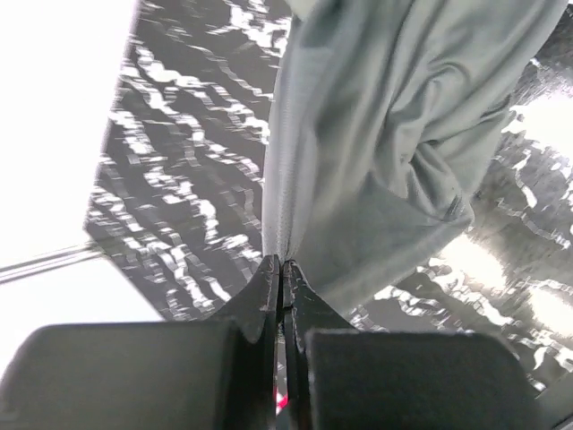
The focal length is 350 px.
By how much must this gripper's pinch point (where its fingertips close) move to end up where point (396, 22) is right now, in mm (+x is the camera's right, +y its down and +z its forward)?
(97, -190, 153)

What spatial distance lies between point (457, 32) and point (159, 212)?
1.572 feet

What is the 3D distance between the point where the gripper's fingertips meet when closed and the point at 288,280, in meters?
0.04

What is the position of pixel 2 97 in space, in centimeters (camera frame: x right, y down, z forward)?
(-38.2, -16.2, 46.2)

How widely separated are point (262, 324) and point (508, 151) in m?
0.33

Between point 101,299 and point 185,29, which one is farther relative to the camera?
point 101,299

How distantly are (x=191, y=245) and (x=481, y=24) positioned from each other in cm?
46.1

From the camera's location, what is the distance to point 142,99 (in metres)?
0.55

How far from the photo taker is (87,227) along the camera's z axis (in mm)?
701

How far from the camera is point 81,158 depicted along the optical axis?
612 millimetres

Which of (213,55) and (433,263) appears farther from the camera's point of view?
(213,55)

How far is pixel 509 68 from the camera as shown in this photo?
0.29m

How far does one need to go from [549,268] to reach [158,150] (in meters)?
0.53

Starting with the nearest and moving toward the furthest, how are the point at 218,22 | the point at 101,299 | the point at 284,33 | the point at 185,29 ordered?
the point at 284,33, the point at 218,22, the point at 185,29, the point at 101,299

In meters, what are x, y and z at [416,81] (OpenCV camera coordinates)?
(0.116, -0.123, 0.311)

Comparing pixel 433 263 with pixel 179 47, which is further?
pixel 179 47

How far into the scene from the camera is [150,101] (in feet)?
1.78

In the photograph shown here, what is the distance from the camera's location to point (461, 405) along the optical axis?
0.03m

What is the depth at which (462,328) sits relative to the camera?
36.5 centimetres

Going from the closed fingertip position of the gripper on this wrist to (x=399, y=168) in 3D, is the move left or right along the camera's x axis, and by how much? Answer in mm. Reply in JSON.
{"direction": "right", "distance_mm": 102}

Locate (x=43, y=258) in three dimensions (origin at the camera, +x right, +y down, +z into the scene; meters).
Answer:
(-0.466, 0.076, 0.658)

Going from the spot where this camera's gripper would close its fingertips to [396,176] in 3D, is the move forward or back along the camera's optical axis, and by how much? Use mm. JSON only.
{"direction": "forward", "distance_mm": 163}

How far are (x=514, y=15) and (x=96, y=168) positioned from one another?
2.166 ft

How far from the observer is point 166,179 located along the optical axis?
555 millimetres

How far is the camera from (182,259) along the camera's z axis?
569mm

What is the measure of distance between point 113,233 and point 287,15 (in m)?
0.49

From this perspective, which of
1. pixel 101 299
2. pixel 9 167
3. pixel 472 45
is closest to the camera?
pixel 472 45
